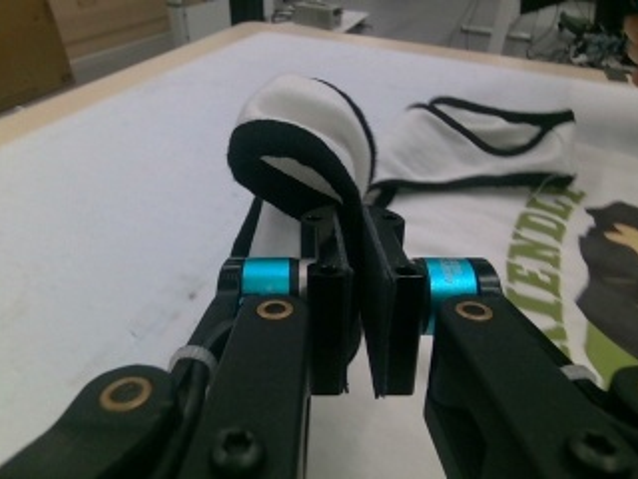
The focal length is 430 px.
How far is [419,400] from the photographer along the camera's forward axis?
0.519ft

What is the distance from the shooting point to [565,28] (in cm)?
299.7

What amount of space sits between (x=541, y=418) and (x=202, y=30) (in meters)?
2.108

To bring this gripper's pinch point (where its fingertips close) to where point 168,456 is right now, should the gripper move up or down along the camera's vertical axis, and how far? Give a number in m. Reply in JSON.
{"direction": "down", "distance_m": 0.019}

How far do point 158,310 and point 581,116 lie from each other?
374mm

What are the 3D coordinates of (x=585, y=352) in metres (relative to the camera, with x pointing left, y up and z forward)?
(-0.108, -0.046, 0.176)

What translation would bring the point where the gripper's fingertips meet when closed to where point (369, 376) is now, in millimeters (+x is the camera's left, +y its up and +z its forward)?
(-12, -45, 52)

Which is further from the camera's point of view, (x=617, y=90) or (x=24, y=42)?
(x=24, y=42)

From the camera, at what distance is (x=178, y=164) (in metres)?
0.288

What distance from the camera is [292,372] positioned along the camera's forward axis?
0.057 meters

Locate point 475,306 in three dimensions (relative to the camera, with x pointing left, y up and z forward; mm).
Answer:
(-26, -11, 72)

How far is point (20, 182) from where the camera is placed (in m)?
0.264

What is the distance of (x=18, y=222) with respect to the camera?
0.234 meters

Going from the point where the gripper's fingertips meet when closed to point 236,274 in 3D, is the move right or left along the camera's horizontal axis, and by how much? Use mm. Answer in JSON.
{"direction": "left", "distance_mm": 23}

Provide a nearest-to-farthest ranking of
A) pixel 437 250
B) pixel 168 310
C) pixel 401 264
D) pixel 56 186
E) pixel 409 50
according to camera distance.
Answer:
pixel 401 264, pixel 168 310, pixel 437 250, pixel 56 186, pixel 409 50

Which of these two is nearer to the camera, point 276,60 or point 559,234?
point 559,234

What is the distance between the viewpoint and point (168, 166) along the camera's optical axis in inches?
11.24

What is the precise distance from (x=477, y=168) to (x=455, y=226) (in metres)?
0.068

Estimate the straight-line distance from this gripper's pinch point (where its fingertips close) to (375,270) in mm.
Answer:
28

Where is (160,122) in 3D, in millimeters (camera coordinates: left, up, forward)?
(125, 92, 338)

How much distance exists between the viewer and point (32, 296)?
192mm

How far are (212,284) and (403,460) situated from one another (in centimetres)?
11.1

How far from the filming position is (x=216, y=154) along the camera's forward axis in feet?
0.981

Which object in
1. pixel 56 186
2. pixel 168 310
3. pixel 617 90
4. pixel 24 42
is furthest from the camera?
pixel 24 42

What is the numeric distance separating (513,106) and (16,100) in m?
2.202

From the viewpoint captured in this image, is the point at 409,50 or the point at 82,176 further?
the point at 409,50

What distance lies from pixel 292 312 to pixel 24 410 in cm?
13.8
